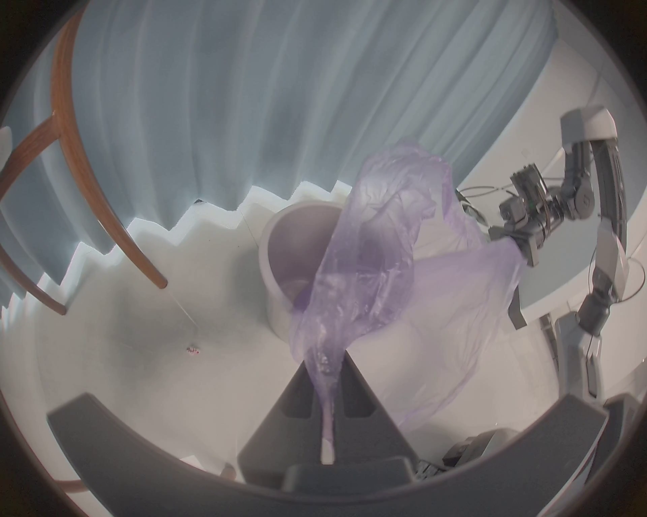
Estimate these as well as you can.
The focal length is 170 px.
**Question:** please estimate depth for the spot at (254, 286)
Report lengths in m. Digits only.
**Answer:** 0.423

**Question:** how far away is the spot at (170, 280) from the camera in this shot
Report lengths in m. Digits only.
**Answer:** 0.349

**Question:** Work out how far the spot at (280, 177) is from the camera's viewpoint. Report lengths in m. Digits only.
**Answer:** 0.527

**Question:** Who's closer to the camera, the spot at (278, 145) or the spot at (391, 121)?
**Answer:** spot at (278, 145)

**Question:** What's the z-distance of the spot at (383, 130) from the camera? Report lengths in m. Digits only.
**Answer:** 0.577

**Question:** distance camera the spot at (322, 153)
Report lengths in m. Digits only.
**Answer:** 0.593

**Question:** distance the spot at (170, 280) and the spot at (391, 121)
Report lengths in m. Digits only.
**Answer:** 0.900

